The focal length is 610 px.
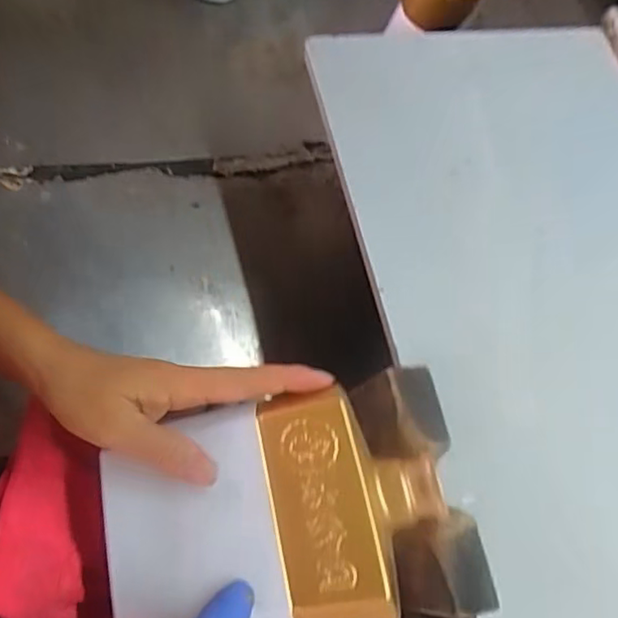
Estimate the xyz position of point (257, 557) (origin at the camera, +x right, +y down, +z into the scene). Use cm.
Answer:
(-2.5, 11.7, 28.4)

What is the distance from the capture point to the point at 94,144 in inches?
19.74

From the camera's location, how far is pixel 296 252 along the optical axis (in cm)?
53.8

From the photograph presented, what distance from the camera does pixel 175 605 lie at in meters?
0.279

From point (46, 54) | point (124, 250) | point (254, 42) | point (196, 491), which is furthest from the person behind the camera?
point (254, 42)

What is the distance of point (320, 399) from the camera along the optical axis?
12.29 inches

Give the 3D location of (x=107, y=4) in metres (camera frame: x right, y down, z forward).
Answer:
(-0.194, -0.291, 0.573)

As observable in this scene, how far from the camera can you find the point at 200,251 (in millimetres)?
489

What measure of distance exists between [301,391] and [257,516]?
0.217 feet

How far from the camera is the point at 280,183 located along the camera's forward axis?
545 millimetres

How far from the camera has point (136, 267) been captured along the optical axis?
0.462 meters

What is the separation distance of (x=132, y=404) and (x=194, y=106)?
335 mm

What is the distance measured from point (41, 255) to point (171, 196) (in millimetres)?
121

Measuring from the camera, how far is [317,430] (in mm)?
302

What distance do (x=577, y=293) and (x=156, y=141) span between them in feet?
1.165

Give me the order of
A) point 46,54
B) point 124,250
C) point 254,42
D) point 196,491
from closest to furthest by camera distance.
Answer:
point 196,491, point 124,250, point 46,54, point 254,42

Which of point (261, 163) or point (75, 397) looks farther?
point (261, 163)

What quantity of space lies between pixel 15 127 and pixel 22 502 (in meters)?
0.327

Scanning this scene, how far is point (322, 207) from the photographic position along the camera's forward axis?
21.33 inches

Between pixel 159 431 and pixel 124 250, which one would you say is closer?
pixel 159 431

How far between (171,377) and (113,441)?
0.147ft

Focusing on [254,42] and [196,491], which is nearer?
[196,491]

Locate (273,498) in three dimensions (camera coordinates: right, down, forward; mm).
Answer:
(-18, 91, 292)
